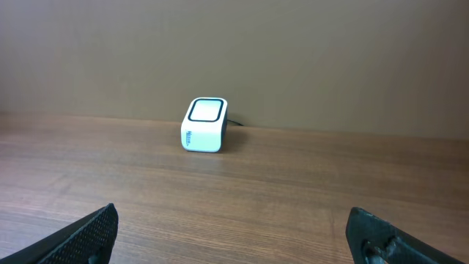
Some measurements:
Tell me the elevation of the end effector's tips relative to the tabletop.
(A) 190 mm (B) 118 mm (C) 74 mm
(A) 190 mm
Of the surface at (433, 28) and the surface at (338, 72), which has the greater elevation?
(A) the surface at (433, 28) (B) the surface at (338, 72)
(A) the surface at (433, 28)
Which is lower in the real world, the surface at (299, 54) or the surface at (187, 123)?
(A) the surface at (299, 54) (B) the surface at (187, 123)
(B) the surface at (187, 123)
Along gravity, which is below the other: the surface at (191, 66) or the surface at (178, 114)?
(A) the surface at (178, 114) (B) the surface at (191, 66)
(A) the surface at (178, 114)
